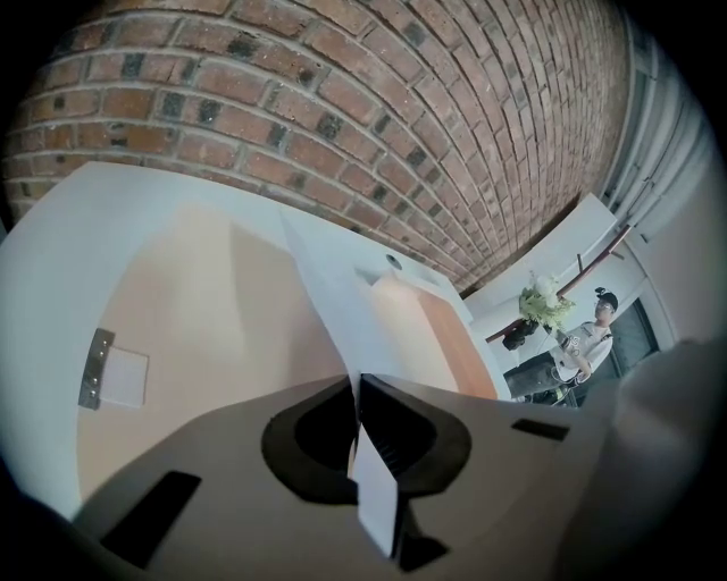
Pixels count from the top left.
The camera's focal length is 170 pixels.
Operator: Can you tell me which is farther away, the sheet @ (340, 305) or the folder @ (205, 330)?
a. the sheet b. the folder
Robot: a
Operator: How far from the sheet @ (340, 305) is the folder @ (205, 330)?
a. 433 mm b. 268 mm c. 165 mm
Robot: c
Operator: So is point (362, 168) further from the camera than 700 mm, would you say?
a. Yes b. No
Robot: b
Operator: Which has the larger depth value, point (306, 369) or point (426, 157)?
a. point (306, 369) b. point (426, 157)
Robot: b
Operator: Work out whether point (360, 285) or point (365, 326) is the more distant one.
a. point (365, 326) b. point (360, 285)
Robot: b
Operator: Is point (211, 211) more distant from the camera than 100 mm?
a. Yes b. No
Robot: a
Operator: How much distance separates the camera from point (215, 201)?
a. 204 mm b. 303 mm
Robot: a
